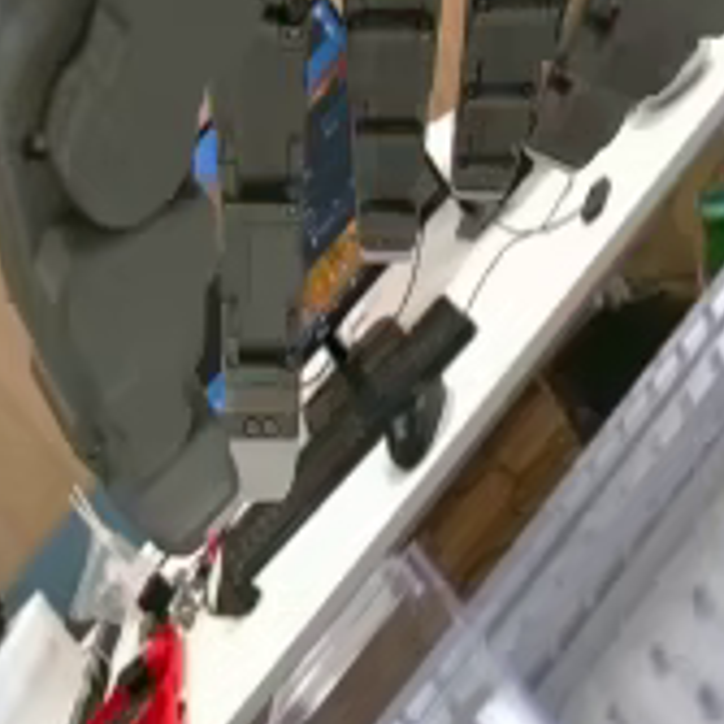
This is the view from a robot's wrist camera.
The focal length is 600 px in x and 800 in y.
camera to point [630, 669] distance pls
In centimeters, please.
24.2
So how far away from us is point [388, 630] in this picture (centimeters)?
29.2
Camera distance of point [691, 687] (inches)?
8.6
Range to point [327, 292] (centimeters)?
97.6
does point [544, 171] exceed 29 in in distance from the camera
yep
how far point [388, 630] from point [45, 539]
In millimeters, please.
2644
